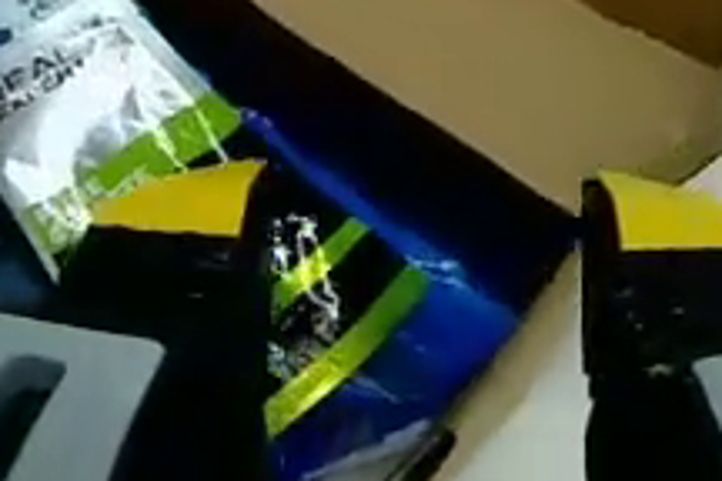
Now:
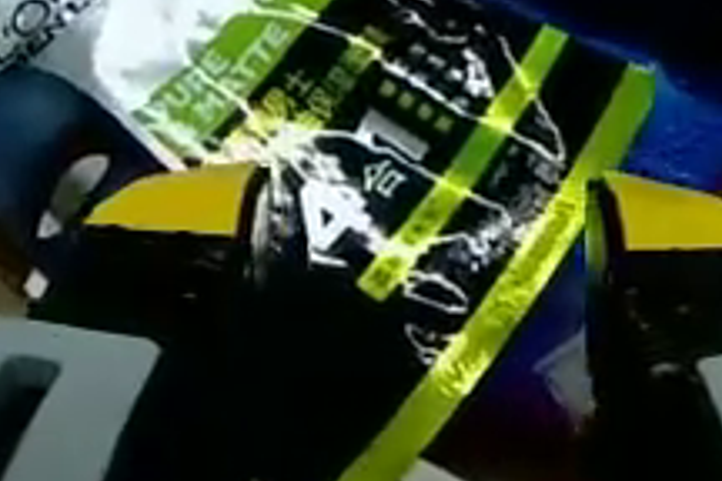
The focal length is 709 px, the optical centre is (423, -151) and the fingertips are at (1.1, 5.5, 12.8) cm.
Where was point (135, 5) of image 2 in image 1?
[44, 126]
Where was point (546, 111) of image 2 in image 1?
[331, 287]
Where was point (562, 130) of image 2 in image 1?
[342, 303]
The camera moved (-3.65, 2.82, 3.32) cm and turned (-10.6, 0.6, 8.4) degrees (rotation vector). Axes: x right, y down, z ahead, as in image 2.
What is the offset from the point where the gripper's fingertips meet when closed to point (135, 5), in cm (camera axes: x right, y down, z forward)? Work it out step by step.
In image 1: (44, 126)
Lens distortion: too large to triangulate
Depth ≈ 16.7 cm
Right of the camera ≈ -7.4 cm
Down from the camera ≈ 4.0 cm
Offset = (right, down, depth) − fingertips = (-7.4, 4.0, 16.7) − (1.1, 5.5, 12.8) = (-8.5, -1.5, 3.9) cm
Would closing now pinch that exact spot? no
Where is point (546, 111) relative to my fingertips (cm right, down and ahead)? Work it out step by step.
In image 1: (331, 287)
Lens distortion: large, but it mostly cancels out here
With the camera's turn undone = (331, 287) rotated by (10.6, -0.6, -8.4) degrees = (382, 131)
Parallax in x = 382 − 546 = -164 px
Pixels from centre = 382 − 423 = -41 px
Depth = (focal length × move right − pixels from centre × move ahead) ÷ parallax = (709 × (-3.65) − (-41) × 3.32) ÷ (-164) = (-2587.85 − (-136.12)) ÷ (-164) = -2451.73 ÷ (-164) = 14.9 cm
Right of the camera ≈ 2.7 cm
Down from the camera ≈ 5.9 cm
Offset = (right, down, depth) − fingertips = (2.7, 5.9, 14.9) − (1.1, 5.5, 12.8) = (1.6, 0.4, 2.1) cm
Would closing now pinch that exact spot? no
